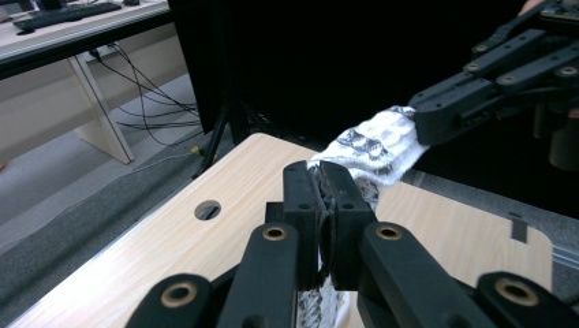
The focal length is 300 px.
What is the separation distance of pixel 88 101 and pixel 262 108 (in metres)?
0.834

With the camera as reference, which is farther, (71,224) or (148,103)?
(148,103)

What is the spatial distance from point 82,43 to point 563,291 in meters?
1.780

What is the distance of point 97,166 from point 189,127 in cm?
55.9

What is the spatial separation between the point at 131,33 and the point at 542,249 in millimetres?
1273

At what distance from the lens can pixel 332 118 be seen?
4.280 feet

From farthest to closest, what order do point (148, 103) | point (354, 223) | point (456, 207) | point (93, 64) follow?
point (148, 103) > point (93, 64) > point (456, 207) > point (354, 223)

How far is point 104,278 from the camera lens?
453mm

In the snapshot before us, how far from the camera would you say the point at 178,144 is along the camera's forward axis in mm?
1782

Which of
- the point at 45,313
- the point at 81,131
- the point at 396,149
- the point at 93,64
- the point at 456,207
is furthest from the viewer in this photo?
the point at 81,131

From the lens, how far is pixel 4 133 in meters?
1.195

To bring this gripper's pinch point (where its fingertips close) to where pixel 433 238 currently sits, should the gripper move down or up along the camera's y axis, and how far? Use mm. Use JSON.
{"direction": "down", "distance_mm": 110}

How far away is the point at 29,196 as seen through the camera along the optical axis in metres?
1.514

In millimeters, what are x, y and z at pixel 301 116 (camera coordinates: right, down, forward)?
(54, -226, 1418)

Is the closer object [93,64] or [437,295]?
[437,295]

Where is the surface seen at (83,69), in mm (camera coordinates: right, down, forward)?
(-915, -424, 1307)

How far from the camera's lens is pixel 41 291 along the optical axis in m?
1.118

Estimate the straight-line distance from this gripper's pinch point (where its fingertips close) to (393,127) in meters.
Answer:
0.073

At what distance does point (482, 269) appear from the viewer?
42.5 centimetres

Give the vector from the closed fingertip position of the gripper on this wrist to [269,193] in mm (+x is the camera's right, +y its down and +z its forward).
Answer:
(-48, 48, 455)

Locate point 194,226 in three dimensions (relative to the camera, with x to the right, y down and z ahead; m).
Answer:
(-0.167, 0.109, 0.519)

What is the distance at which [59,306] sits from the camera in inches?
16.62

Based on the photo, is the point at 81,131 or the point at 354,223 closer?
the point at 354,223

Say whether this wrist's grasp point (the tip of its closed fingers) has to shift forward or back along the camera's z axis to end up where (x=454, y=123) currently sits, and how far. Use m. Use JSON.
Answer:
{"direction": "forward", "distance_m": 0.045}

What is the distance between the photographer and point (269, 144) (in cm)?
68.7

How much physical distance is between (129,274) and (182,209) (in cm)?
13.7

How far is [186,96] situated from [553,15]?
2265mm
